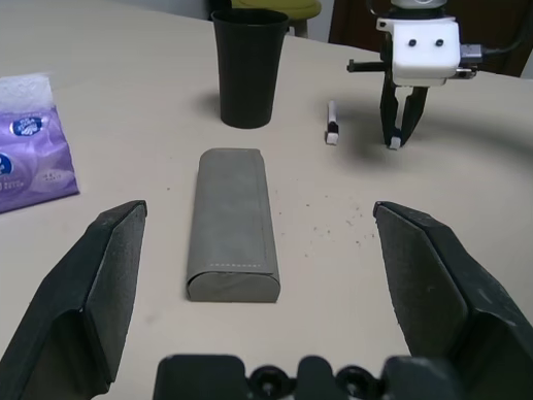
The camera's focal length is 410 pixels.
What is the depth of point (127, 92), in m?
0.55
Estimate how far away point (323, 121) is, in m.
0.49
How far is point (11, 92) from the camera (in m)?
0.33
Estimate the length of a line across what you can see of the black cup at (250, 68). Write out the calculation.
Physical size ~ 13.3 cm
Edge pixels: (250, 9), (250, 128)
Size in the image = 128 - 9 = 119 px
